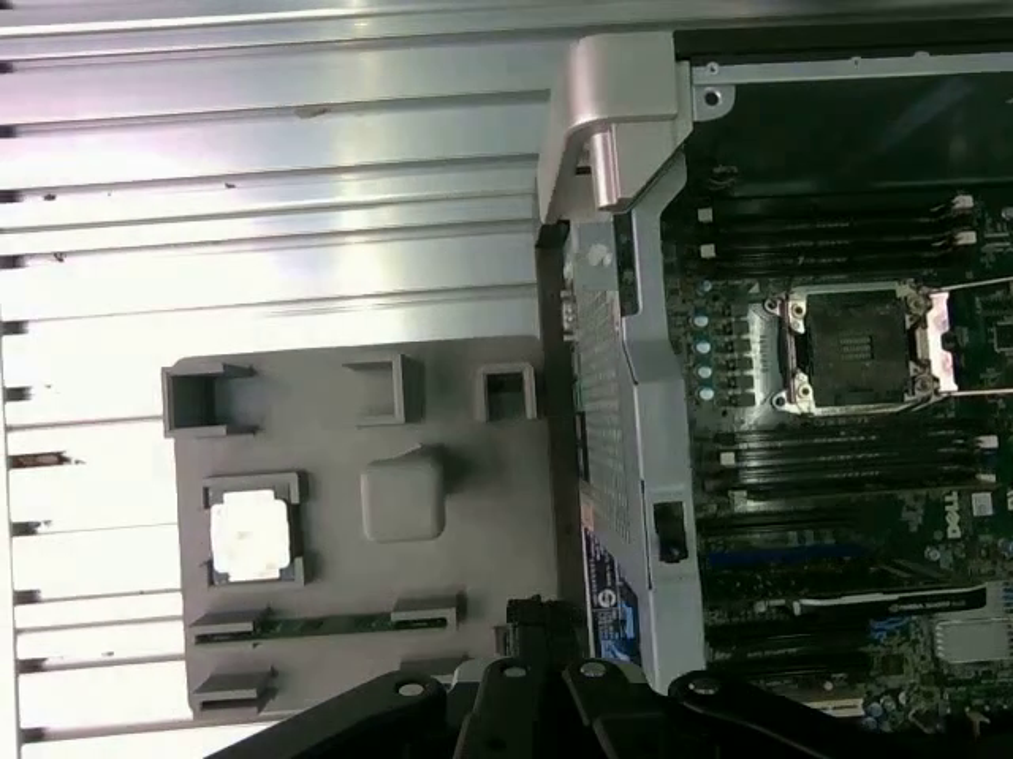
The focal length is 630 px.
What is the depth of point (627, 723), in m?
0.093
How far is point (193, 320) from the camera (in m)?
0.368
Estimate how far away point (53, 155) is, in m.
0.370
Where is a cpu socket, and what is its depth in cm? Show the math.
Location: (860, 347)
Opposite edges: (780, 354), (942, 341)
Span in pixels = √((942 - 780)² + (354 - 341)²) = 163 px
True span ≈ 9.2 cm
Distance from the camera = focal length × true span / span in pixels = 630 × 9.2 / 163 = 35.6 cm
